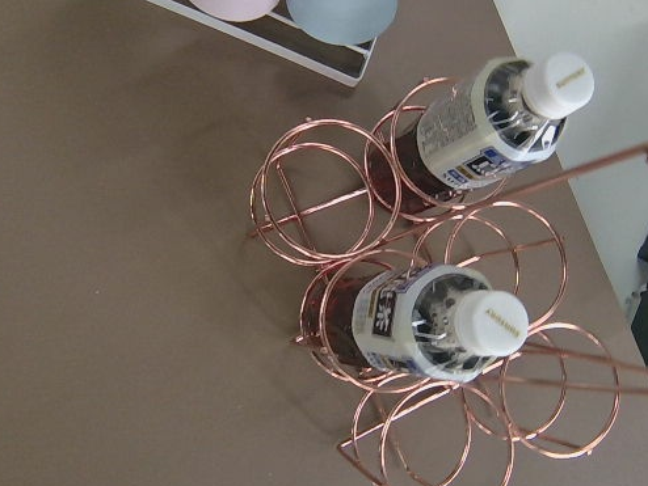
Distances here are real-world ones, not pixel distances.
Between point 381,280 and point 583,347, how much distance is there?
0.259 metres

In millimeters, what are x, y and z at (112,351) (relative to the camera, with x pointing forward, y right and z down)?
(435, -150, 77)

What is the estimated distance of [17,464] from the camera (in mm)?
415

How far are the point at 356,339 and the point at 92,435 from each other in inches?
8.05

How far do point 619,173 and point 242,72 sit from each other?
43.4 centimetres

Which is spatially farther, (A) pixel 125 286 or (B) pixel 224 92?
(B) pixel 224 92

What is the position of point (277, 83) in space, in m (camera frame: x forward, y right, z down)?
(0.482, -0.037, -0.126)

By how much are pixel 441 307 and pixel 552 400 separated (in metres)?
0.270

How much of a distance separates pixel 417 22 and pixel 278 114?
148 mm

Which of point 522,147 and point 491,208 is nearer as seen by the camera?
point 522,147

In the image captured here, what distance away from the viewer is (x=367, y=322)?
346mm

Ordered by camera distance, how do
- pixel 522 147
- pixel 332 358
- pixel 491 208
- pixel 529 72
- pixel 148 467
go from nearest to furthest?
pixel 529 72, pixel 522 147, pixel 332 358, pixel 148 467, pixel 491 208

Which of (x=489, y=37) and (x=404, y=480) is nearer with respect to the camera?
(x=404, y=480)

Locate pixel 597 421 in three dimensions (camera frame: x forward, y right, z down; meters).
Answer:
(0.516, 0.234, 0.153)

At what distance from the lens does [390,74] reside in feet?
1.655

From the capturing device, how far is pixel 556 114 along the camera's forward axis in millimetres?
303

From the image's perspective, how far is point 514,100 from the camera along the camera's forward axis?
31.5 centimetres

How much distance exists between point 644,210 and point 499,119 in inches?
17.02

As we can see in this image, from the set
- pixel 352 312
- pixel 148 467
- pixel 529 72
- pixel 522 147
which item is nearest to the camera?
pixel 529 72

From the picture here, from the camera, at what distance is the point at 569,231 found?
529mm

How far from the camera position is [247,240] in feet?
1.524

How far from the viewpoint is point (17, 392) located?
1.375ft

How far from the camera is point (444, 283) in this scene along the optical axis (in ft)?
1.012
